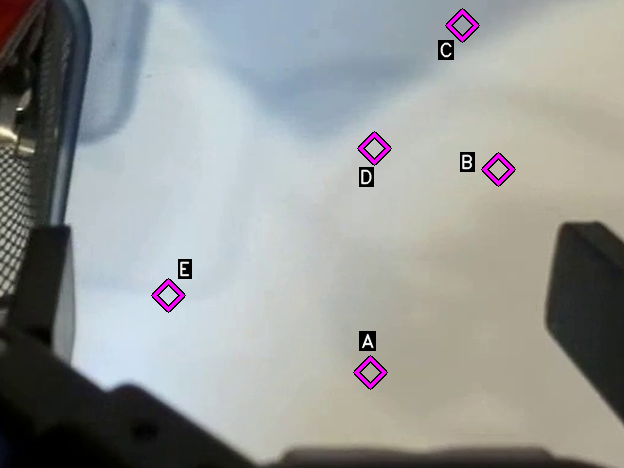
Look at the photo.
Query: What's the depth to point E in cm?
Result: 36.6cm
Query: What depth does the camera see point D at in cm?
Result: 34.8cm
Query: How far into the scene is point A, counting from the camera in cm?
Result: 40.5cm
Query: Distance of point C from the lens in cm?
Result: 32.8cm
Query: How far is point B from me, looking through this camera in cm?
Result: 36.3cm
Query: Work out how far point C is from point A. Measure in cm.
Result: 15.8cm
